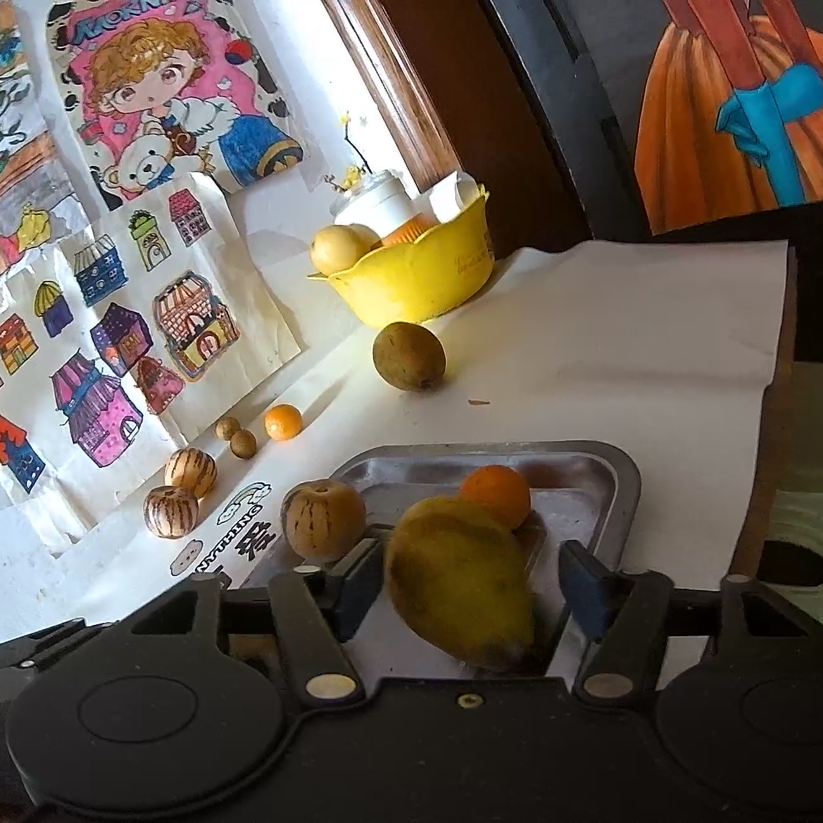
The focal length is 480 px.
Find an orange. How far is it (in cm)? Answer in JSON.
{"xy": [497, 494], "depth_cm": 20.3}
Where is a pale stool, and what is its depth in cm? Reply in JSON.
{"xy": [820, 494], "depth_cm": 43.3}
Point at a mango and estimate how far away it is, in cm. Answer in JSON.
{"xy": [458, 582], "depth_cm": 12.8}
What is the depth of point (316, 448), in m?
0.367
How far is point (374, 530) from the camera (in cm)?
25.6
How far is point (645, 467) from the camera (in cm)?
20.7
